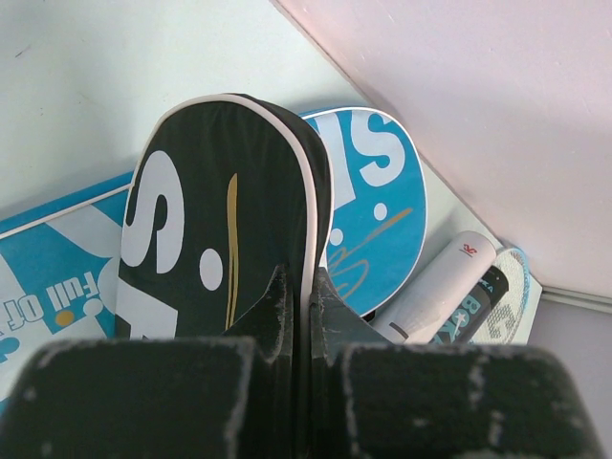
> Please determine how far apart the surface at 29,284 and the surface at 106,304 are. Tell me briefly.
The distance is about 2 in.
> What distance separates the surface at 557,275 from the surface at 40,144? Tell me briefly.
Estimated: 35 in.
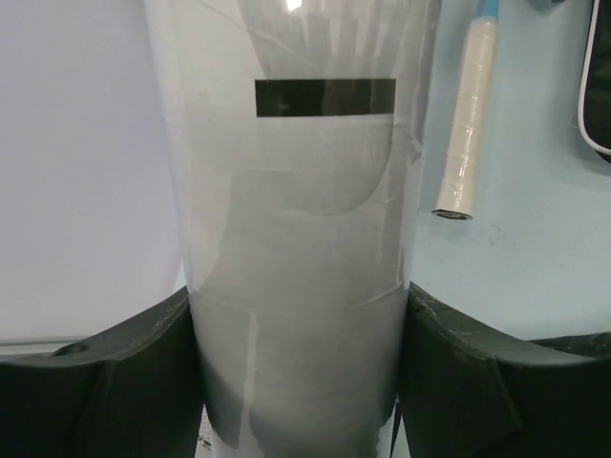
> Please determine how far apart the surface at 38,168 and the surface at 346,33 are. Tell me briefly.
The distance is about 26 in.
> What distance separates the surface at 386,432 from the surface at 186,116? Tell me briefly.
Estimated: 4 in.
